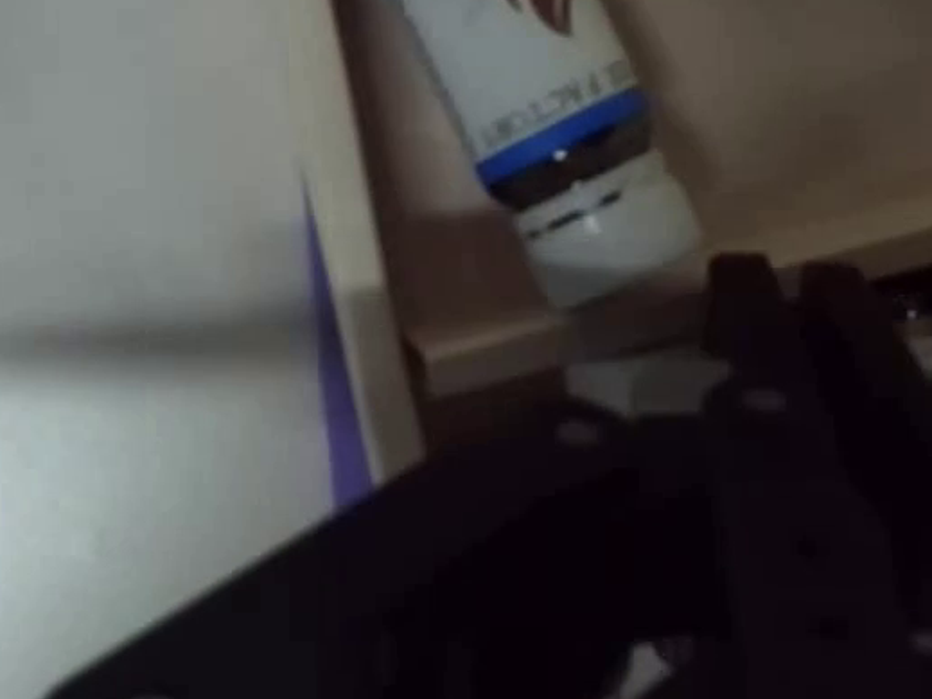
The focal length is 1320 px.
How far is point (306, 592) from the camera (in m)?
0.098
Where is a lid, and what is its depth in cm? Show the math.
Pixel: (607, 229)
Opposite edges: (532, 268), (683, 193)
Size in the image = √((683 − 532)² + (268 − 193)²) = 169 px
Actual size ≈ 2.2 cm
Distance = focal length × actual size ÷ size in the image = 1320 × 2.2 ÷ 169 = 17.2 cm
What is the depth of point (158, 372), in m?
0.184
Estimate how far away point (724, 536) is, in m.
0.098
